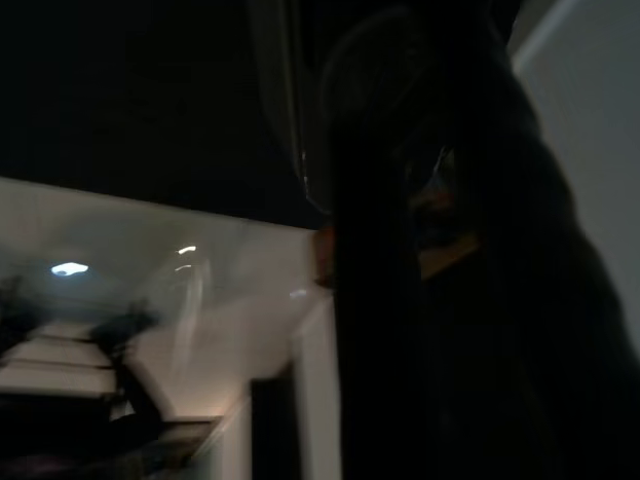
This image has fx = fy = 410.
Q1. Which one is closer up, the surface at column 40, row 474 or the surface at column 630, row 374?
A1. The surface at column 630, row 374

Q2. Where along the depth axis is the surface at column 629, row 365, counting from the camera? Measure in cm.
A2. 4.5 cm

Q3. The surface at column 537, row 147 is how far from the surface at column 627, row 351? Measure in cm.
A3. 2.8 cm

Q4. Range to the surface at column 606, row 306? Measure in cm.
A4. 4.8 cm

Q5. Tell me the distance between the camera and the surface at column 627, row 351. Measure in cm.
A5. 4.7 cm

